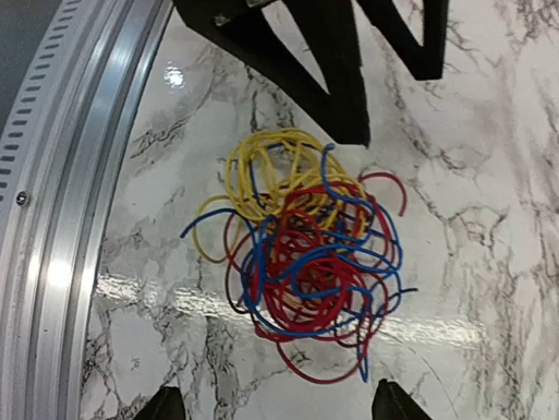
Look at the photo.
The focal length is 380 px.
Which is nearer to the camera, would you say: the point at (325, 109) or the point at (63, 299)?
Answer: the point at (325, 109)
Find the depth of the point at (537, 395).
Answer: 17.8 centimeters
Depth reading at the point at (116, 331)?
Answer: 20.2 centimeters
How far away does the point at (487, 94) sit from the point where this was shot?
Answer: 23.3 centimeters
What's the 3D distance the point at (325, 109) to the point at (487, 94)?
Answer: 17.5 centimeters
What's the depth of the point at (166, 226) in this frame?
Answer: 21.8 centimeters
